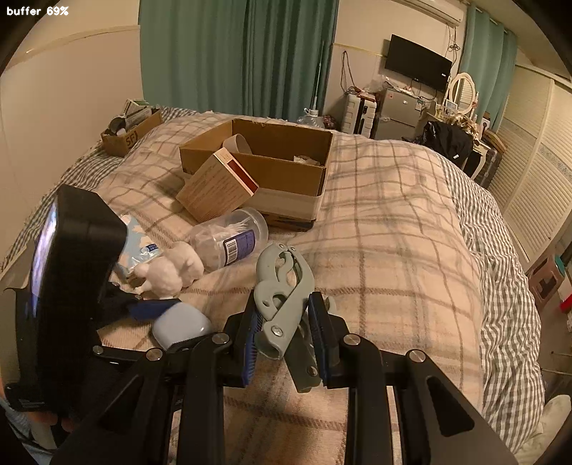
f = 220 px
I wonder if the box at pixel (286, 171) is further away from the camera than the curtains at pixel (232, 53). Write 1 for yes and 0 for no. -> 0
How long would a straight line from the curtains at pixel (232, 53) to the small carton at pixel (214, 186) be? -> Around 2189 millimetres, point to point.
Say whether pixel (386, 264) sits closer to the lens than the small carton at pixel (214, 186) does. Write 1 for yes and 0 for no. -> 1
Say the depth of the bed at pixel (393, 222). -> I'd say 265 millimetres.
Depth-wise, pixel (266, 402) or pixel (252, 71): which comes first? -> The closer one is pixel (266, 402).
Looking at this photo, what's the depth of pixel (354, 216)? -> Looks like 308 millimetres.
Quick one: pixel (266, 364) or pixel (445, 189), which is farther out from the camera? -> Farther: pixel (445, 189)
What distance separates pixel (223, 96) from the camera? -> Depth: 1704 millimetres.
